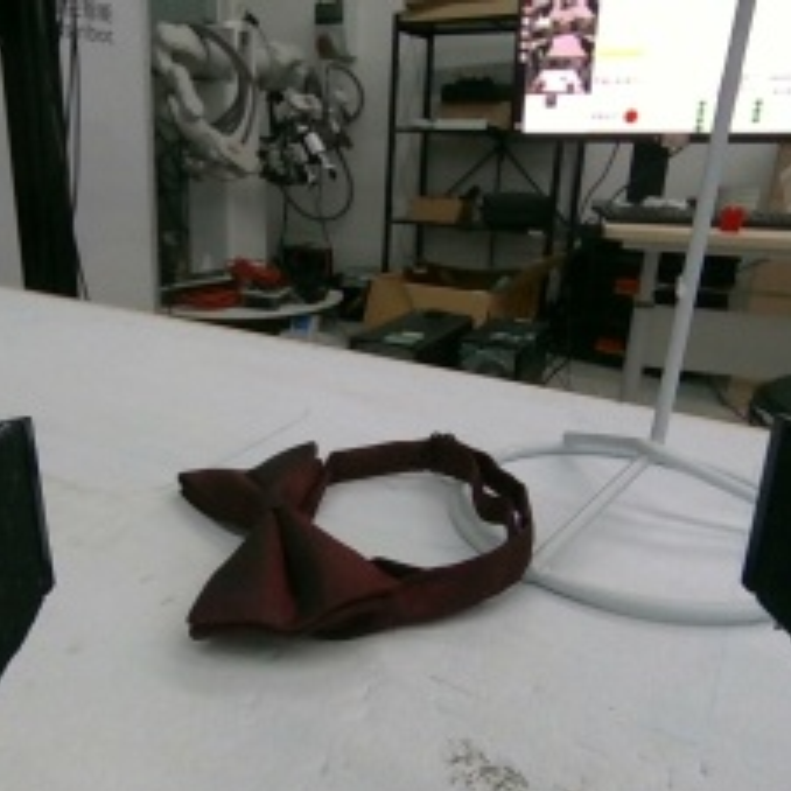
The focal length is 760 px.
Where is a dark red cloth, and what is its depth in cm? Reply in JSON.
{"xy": [295, 586], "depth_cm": 21.7}
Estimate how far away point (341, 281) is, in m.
3.403
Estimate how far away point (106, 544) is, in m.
0.263
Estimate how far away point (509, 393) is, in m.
0.429
